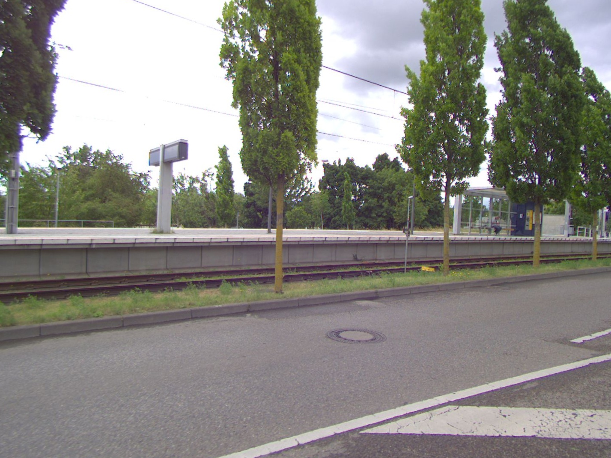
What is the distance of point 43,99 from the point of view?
6107mm

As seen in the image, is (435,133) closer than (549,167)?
Yes

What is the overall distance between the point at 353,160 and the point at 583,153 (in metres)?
36.7

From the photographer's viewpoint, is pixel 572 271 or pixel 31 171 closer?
pixel 572 271

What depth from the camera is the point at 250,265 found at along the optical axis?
14519 millimetres

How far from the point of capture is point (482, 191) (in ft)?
93.4

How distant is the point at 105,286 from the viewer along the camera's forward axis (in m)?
9.75

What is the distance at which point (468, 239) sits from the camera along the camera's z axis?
2380 cm

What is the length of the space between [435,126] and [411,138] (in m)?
0.78

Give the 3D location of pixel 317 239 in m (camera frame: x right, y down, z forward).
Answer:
(0.45, 0.39, 16.46)

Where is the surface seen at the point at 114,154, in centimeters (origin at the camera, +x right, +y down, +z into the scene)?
(-2152, -810, 4631)

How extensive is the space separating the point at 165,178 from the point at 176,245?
10.4 feet

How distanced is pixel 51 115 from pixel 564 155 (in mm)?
15326

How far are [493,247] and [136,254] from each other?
20.6m

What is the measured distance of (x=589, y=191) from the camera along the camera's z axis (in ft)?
61.8

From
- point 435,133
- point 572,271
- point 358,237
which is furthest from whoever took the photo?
point 358,237

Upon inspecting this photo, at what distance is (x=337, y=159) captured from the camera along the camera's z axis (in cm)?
5451

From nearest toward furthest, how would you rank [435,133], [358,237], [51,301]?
[51,301] → [435,133] → [358,237]

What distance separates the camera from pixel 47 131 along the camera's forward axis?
647 centimetres

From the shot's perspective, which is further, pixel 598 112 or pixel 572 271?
pixel 598 112

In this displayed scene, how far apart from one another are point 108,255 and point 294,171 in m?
6.83

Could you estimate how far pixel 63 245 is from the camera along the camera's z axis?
36.6 ft

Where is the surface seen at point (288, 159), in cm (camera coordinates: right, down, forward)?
(-35, -138, 859)
